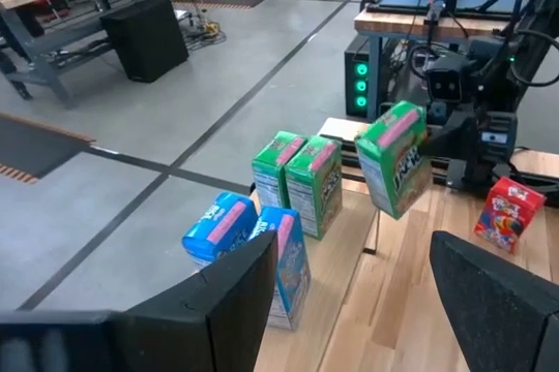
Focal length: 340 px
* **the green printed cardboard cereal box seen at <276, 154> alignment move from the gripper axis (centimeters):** 7.4 to the left, 4.5 down
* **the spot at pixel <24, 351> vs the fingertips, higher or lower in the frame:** lower
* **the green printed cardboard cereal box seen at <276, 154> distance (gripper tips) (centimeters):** 31.6
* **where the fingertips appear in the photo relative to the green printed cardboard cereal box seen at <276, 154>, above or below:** below
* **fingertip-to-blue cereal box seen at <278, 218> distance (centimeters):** 23.0
